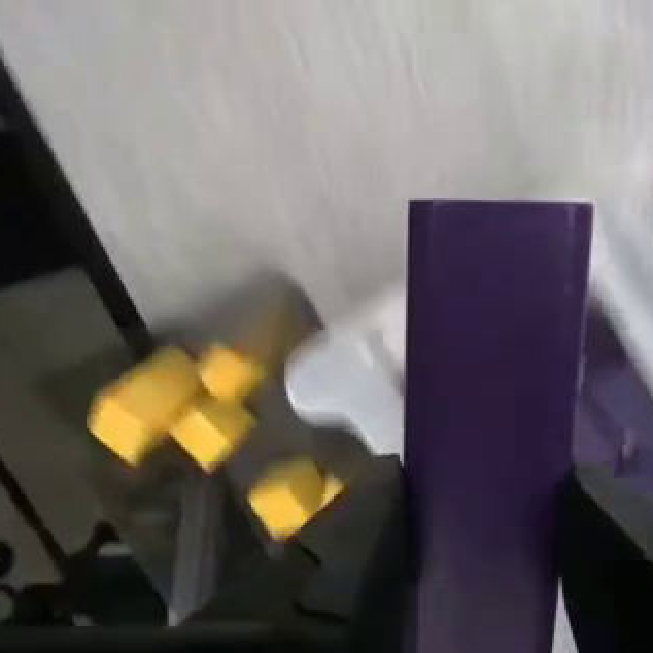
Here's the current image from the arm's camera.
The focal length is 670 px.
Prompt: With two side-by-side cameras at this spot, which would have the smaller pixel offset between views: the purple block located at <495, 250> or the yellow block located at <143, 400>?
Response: The yellow block.

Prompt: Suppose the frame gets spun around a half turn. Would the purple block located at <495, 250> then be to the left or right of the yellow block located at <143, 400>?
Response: Left.

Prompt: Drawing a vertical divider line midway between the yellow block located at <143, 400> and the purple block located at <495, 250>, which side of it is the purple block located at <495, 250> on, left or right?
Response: Right.

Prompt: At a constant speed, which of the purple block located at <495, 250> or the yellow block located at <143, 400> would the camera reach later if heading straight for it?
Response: The yellow block.

